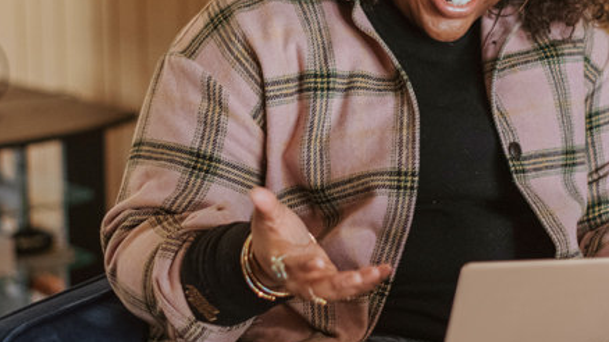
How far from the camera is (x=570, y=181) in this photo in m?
1.62

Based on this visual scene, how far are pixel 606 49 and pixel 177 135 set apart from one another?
1.87 feet

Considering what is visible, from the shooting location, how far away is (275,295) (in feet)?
4.42

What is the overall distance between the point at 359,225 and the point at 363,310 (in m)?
0.09

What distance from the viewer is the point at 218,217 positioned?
1.46 m

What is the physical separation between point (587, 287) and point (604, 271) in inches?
0.8

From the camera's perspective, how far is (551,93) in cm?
162

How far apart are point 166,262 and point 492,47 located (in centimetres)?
48

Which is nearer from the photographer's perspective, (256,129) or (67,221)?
(256,129)

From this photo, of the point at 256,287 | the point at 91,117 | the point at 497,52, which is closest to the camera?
the point at 256,287

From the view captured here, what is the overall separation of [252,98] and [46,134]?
117 centimetres

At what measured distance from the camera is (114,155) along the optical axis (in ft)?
9.72

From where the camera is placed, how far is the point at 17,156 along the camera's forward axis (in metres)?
3.07

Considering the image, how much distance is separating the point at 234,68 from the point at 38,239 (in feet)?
4.92

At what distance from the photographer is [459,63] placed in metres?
1.62

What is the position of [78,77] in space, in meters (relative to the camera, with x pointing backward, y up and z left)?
(-2.96, 0.20, 0.48)

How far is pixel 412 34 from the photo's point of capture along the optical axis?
5.27 feet

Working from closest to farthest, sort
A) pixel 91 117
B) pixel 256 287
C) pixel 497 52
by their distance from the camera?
pixel 256 287
pixel 497 52
pixel 91 117

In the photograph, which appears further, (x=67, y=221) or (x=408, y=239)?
(x=67, y=221)

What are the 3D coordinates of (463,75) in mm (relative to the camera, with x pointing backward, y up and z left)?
(-1611, 112, -187)

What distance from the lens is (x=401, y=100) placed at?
5.09ft

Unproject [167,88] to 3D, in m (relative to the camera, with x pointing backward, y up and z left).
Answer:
(-1.52, 0.09, 0.15)
